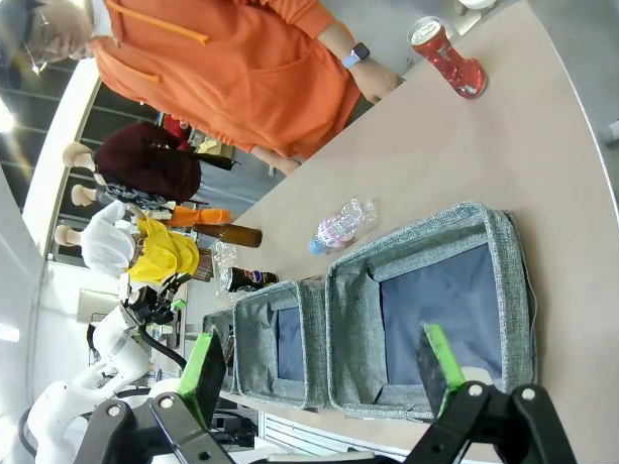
What's the z-distance of the surface at (x=353, y=167) from the camera (cm)? Just the number.
Answer: 69.4
The surface at (x=120, y=21) — depth (cm)? Just the number.
Answer: 58.8
Out of the surface at (x=3, y=325) and the surface at (x=291, y=452), which is closer in?
Answer: surface at (x=291, y=452)
how about the surface at (x=153, y=241), is it farther than 200cm from the camera
Answer: Yes
More than 26cm between the camera and the surface at (x=423, y=97)?
Answer: Yes
Estimate the distance from the camera to the surface at (x=152, y=279). Answer in cm. Just the number.
Answer: 251.5
